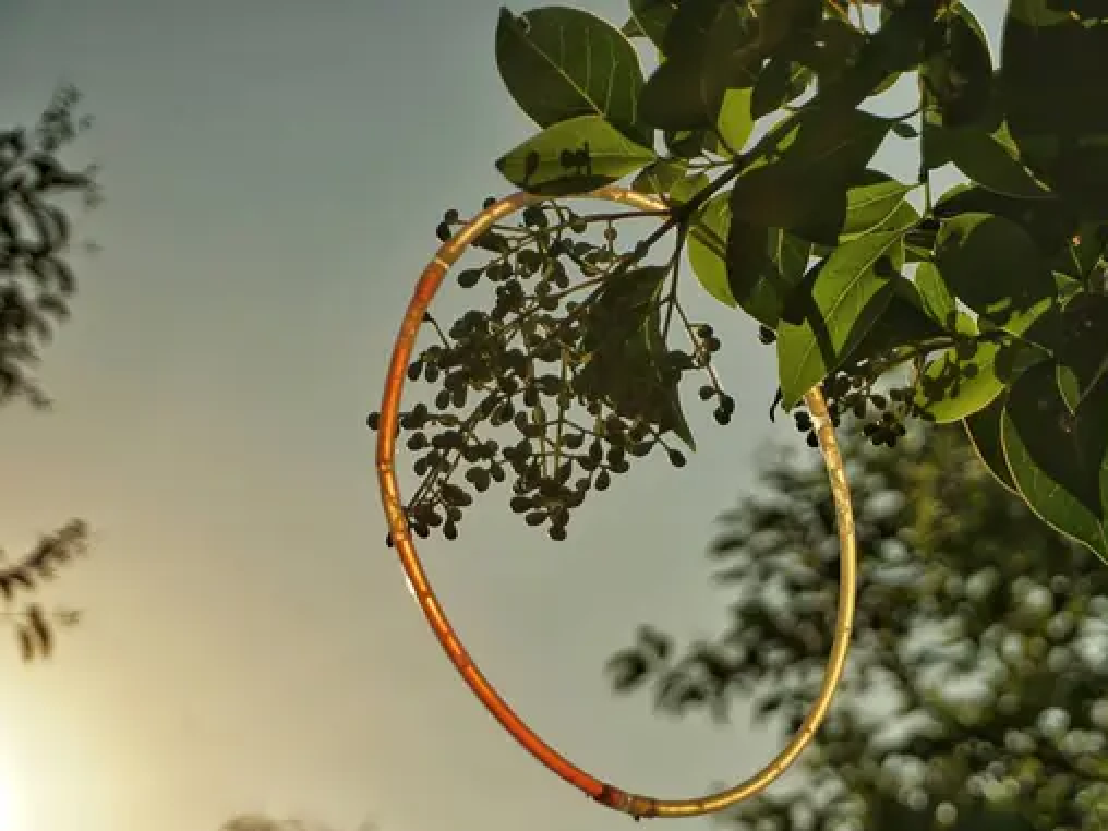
Q: Of the circular branch loop at pixel (446, 624) and the green leaf at pixel (1074, 456), which lies nearer to the camera?
A: The green leaf
Q: The circular branch loop at pixel (446, 624) to the green leaf at pixel (1074, 456), how far? Answer in cm.
A: 29.5 cm
Q: is the camera less than 67 cm away from the point at (653, 343)
True or false?
A: False
Q: Give the 3D distance separating the point at (853, 151) and the point at (627, 417). Answer in cm.
A: 16.6 cm
